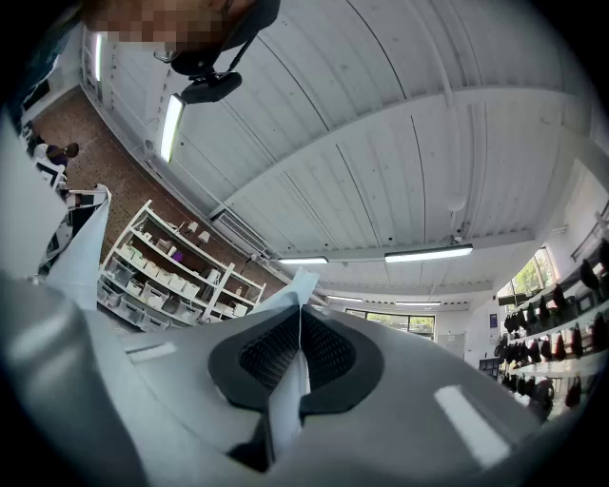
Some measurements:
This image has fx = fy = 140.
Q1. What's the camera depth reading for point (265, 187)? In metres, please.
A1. Around 2.08 m.

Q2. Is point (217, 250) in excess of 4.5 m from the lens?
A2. no

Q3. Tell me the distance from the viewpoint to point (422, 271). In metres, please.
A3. 2.53 m from the camera.

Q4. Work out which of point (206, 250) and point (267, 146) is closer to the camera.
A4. That would be point (267, 146).

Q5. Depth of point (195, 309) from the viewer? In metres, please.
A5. It's about 2.14 m away.

